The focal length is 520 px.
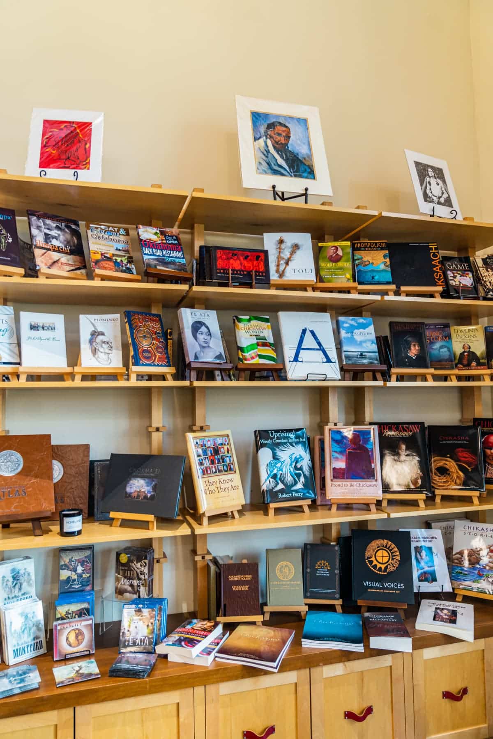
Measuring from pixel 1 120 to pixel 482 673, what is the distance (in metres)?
3.12

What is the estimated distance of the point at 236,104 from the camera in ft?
7.69

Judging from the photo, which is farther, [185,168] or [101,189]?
[185,168]

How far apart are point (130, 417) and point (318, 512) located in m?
0.93

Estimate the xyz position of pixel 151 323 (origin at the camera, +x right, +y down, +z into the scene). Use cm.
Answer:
(-40, -19, 222)

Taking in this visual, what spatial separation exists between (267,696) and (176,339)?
1.49m

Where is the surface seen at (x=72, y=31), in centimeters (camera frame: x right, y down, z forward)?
(-80, -155, 241)

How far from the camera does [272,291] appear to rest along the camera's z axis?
7.34 feet

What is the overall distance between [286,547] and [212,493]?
589 mm

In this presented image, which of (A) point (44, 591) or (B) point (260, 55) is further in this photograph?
(B) point (260, 55)

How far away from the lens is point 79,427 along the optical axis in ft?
7.47

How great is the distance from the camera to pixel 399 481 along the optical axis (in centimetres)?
243

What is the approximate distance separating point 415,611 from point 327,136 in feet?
7.80

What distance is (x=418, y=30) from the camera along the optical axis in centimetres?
300

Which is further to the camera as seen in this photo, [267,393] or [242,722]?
[267,393]

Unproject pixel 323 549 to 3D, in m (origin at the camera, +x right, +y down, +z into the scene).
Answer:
(0.34, 0.80, 2.34)

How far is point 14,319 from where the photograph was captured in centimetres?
221

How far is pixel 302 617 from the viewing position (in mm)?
2240

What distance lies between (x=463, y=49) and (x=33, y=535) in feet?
11.3

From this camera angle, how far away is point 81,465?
2.17 m

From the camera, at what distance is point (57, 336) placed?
6.92 ft
